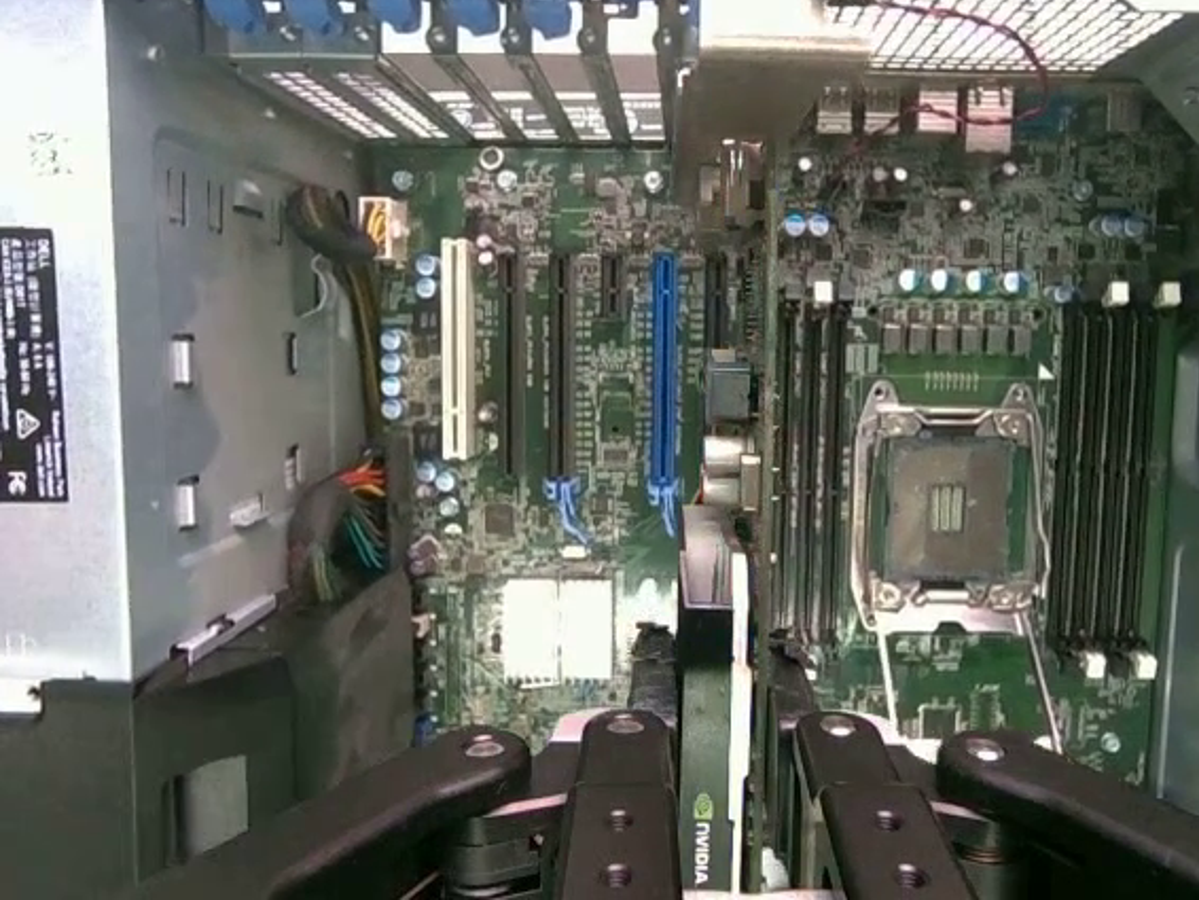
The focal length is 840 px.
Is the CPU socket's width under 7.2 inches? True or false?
True
